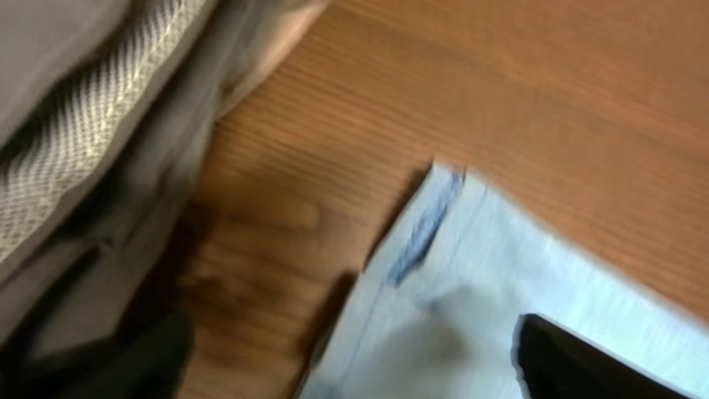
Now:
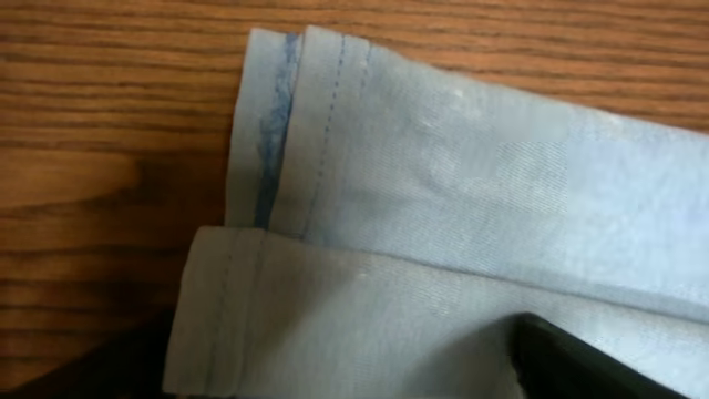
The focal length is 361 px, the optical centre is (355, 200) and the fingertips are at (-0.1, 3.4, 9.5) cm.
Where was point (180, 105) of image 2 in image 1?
[360, 188]
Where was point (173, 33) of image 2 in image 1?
[372, 144]
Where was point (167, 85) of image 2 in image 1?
[357, 173]
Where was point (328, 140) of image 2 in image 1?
[459, 246]
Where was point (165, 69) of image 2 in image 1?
[359, 162]
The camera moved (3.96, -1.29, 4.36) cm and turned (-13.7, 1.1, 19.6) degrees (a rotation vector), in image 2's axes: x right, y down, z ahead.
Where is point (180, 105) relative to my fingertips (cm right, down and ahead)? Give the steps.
Same point in image 1: (360, 188)
Lens distortion: small
Corrected for the turn = (360, 188) rotated by (13.7, -1.1, -19.6) degrees = (334, 101)
Shift in x = 334 - 180 = 154 px
Pixels from centre = 334 - 355 = -21 px
Depth = (focal length × move right - pixels from centre × move ahead) / shift = (361 × 3.96 - (-21) × 4.36) / 154 = (1429.56 - (-91.56)) / 154 = 1521.12 / 154 = 9.9 cm
Right of the camera = (x - centre x) × depth / focal length = (180 - 355) × 9.9 / 361 = -4.8 cm
Down from the camera = (y - centre y) × depth / focal length = (105 - 200) × 9.9 / 361 = -2.6 cm
From the fingertips = (right, down, depth) - fingertips = (-4.8, -2.6, 9.9) - (-0.1, 3.4, 9.5) = (-4.7, -6.0, 0.4) cm
Between the fingers? no
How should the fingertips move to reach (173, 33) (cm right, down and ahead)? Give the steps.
Same point in image 1: (372, 144)
Lens distortion: small
Corrected for the turn = (372, 144) rotated by (13.7, -1.1, -19.6) degrees = (330, 51)
Shift in x = 330 - 173 = 157 px
Pixels from centre = 330 - 355 = -25 px
Depth = (focal length × move right - pixels from centre × move ahead) / shift = (361 × 3.96 - (-25) × 4.36) / 157 = (1429.56 - (-109)) / 157 = 1538.56 / 157 = 9.8 cm
Right of the camera = (x - centre x) × depth / focal length = (173 - 355) × 9.8 / 361 = -4.9 cm
Down from the camera = (y - centre y) × depth / focal length = (33 - 200) × 9.8 / 361 = -4.5 cm
From the fingertips = (right, down, depth) - fingertips = (-4.9, -4.5, 9.8) - (-0.1, 3.4, 9.5) = (-4.8, -7.9, 0.3) cm
Between the fingers? no
